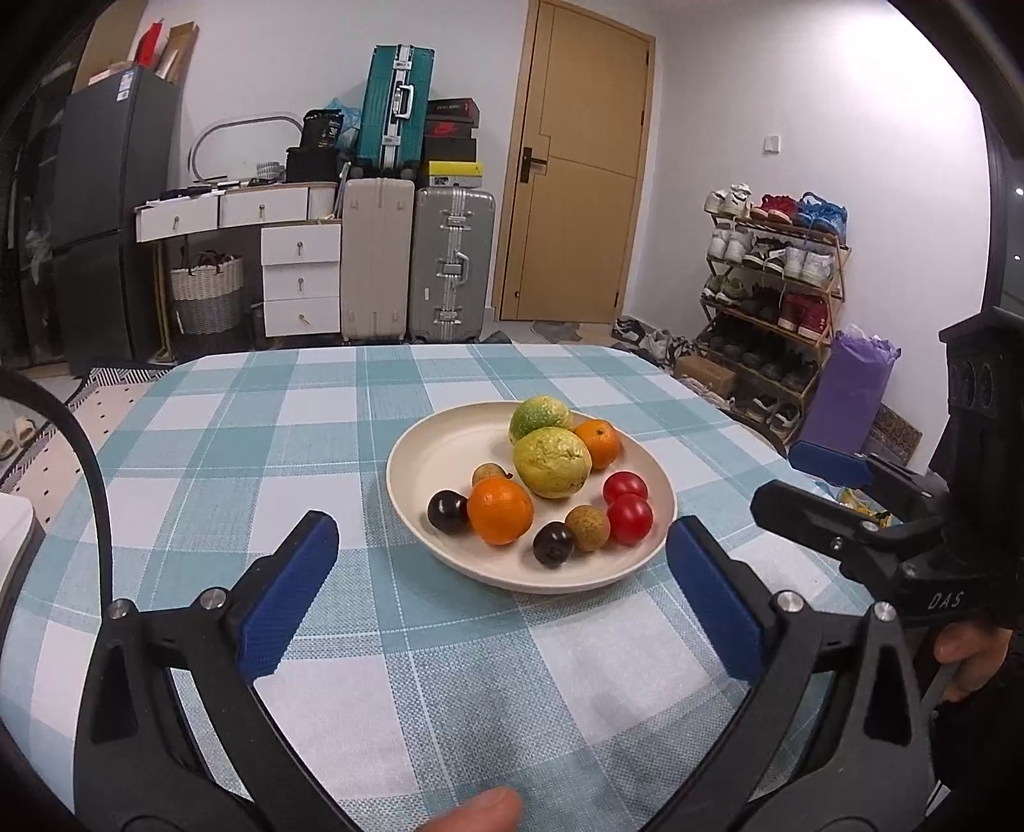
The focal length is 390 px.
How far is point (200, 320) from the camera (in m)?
1.292
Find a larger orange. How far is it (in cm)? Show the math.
Position in the image: (499, 504)
Edges: (492, 477), (508, 542)
Span in pixels = √((508 - 492)² + (542 - 477)²) = 67 px
Physical span ≈ 3.9 cm
Distance from the camera = focal length × physical span / span in pixels = 390 × 3.9 / 67 = 22.7 cm
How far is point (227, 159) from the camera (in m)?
1.322
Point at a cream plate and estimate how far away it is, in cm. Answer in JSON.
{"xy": [442, 448], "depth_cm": 30.2}
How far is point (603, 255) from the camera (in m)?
2.408
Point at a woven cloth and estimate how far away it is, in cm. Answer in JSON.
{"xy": [421, 686], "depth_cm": 14.2}
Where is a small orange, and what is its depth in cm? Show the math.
Position in the image: (602, 440)
Edges: (590, 420), (610, 463)
Span in pixels = √((610 - 590)² + (463 - 420)²) = 47 px
Physical span ≈ 3.8 cm
Distance from the camera = focal length × physical span / span in pixels = 390 × 3.8 / 47 = 31.5 cm
